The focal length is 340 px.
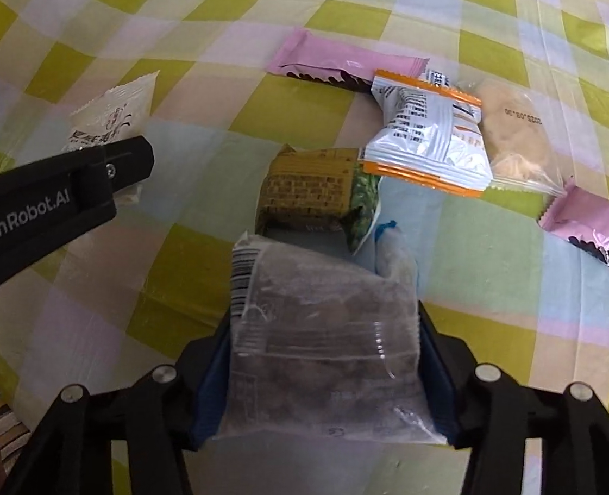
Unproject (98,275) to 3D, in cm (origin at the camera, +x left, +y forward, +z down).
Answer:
(10.0, 14.0, 1.5)

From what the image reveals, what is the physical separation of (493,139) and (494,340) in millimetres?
94

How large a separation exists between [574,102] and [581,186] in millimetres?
86

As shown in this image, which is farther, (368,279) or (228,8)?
(228,8)

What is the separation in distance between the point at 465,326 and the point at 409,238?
45mm

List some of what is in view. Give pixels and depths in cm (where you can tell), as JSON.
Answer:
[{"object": "orange-and-white packet", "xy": [427, 135], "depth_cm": 12.2}, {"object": "white packet", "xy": [112, 118], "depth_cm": 13.0}, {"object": "clear cracker packet", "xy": [519, 135]}, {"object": "yellow-green packet", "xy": [313, 189], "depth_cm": 12.4}]

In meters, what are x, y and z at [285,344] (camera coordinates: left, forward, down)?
(0.005, 0.090, 0.027)

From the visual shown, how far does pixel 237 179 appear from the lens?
0.155 metres

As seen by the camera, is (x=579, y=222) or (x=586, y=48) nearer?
(x=579, y=222)

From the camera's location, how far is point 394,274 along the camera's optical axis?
0.093 meters

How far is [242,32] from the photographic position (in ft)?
0.684

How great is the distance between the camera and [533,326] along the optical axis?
11.9 centimetres

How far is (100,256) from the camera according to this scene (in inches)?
5.65

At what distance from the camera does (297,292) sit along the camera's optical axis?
0.094m

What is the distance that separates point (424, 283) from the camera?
0.131m

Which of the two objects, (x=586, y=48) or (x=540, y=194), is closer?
(x=540, y=194)

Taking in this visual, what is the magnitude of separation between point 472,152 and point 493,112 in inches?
1.71

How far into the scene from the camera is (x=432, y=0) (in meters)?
0.219
